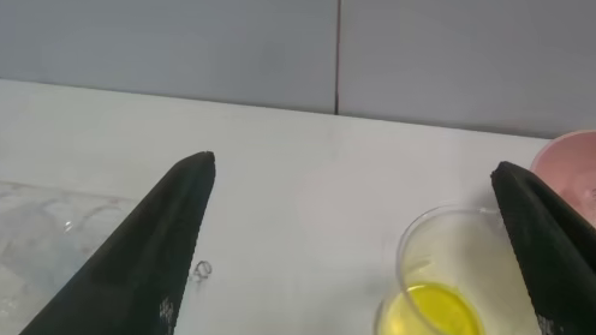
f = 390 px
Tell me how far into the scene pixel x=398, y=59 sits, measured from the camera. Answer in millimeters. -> Approx. 349 mm
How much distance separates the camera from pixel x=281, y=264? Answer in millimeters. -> Approx. 308 mm
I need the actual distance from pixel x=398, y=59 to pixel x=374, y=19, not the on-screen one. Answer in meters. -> Approx. 0.044 m
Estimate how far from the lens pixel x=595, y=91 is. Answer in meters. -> Approx. 0.329 m
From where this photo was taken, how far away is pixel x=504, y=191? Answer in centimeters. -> Approx. 10.9 cm
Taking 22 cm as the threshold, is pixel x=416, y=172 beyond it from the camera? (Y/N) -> Y
